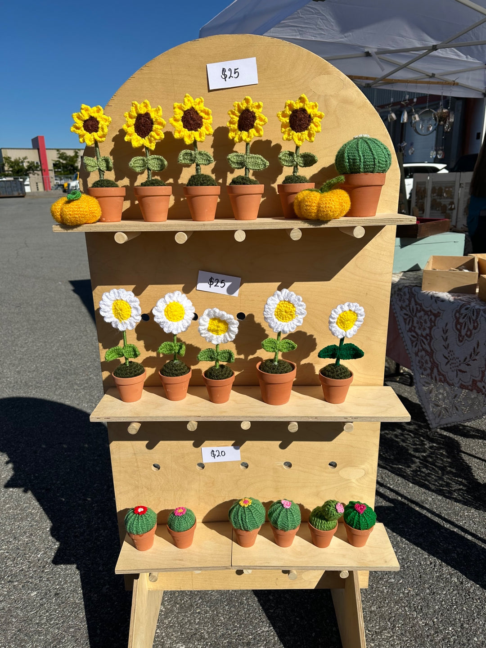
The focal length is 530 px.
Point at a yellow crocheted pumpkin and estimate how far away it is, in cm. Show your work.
Location: (322, 202)
Opposite edges: (294, 209), (348, 195)
Size in the image = √((348 - 294)² + (209 - 195)²) = 56 px
Actual size ≈ 9.4 cm
Distance from the camera = focal length · actual size / size in the image = 530 · 9.4 / 56 = 89.0 cm
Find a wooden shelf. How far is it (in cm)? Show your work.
Location: (244, 224)
Opposite edges: (52, 229), (415, 219)
Size in the image = √((415 - 52)² + (229 - 219)²) = 363 px
Actual size ≈ 62.2 cm
Distance from the camera = focal length · actual size / size in the image = 530 · 62.2 / 363 = 90.8 cm
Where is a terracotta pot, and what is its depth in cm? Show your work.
Location: (363, 192)
Opposite edges: (359, 216), (366, 173)
Size in the image = √((366 - 359)² + (216 - 173)²) = 44 px
Actual size ≈ 7.6 cm
Distance from the camera = focal length · actual size / size in the image = 530 · 7.6 / 44 = 91.5 cm
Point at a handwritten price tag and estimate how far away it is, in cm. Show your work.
Location: (232, 73)
Opposite edges: (207, 77), (256, 70)
Size in the image = √((256 - 207)² + (77 - 70)²) = 49 px
Actual size ≈ 8.9 cm
Distance from the camera = focal length · actual size / size in the image = 530 · 8.9 / 49 = 96.3 cm
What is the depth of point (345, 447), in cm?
112.4
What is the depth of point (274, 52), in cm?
93.3
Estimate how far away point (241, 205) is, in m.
0.933
